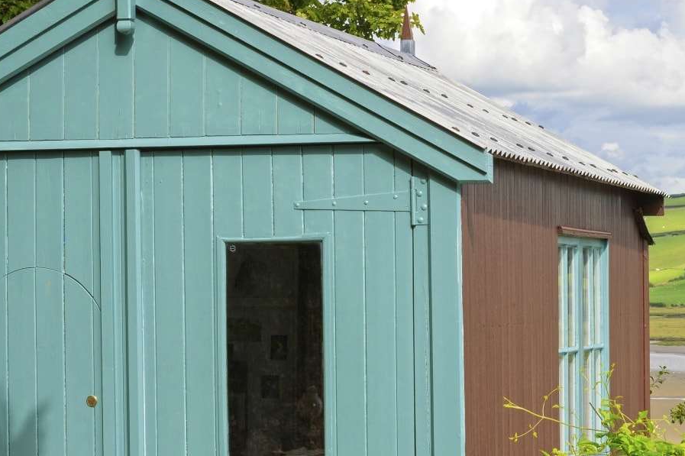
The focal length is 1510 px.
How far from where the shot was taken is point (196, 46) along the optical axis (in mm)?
8268

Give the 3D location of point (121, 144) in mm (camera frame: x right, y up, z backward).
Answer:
(-1171, 440, -8305)

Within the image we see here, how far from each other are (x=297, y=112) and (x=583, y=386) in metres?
3.76

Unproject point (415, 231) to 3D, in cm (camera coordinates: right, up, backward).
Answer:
(38, -2, -784)

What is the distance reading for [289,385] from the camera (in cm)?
799

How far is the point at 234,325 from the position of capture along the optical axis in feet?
26.6

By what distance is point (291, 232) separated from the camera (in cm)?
802

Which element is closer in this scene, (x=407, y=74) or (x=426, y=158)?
(x=426, y=158)

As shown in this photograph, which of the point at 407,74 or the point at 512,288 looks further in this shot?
the point at 407,74

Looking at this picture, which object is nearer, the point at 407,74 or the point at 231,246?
the point at 231,246

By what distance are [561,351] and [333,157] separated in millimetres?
2739

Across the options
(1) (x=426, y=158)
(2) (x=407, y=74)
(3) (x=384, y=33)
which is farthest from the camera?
(3) (x=384, y=33)

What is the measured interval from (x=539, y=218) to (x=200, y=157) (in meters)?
2.34

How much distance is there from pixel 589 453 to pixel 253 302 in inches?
77.9

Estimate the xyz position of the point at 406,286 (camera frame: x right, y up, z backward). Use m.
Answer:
(0.33, -0.30, -7.83)

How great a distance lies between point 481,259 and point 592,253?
3.03 meters

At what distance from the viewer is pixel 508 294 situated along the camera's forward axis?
28.5 ft

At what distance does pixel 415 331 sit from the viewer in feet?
25.6

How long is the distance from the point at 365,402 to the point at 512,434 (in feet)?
4.25

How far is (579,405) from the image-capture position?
1068 cm

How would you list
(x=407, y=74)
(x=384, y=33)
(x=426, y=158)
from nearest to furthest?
(x=426, y=158)
(x=407, y=74)
(x=384, y=33)

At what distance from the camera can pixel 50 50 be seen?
843 cm

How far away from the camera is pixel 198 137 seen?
8.19 m
